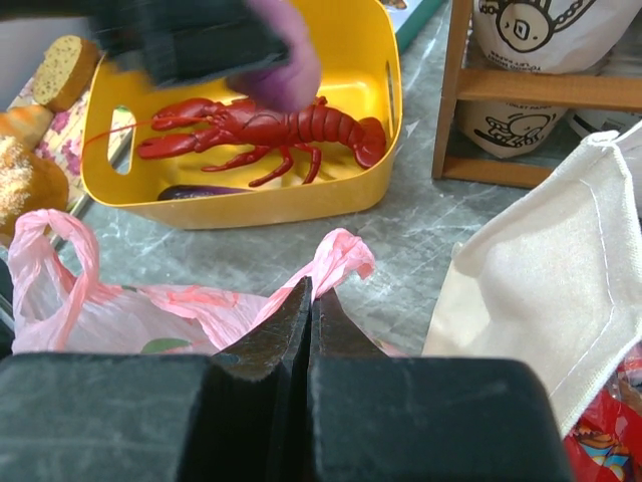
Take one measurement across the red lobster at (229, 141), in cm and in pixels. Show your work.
Physical size ≈ 27.9 cm
Opposite edges: (140, 143), (385, 140)
Apparent size = sqrt((385 - 140)^2 + (143 - 140)^2) = 245 px
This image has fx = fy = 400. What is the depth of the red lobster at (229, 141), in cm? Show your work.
Distance from the camera = focal length * physical size / apparent size = 400 * 27.9 / 245 = 45.6 cm
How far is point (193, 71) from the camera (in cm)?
19.7
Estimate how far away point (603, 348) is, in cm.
14.6
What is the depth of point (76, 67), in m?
0.544
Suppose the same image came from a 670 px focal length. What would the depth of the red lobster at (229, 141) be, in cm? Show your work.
Distance from the camera = focal length * physical size / apparent size = 670 * 27.9 / 245 = 76.3 cm
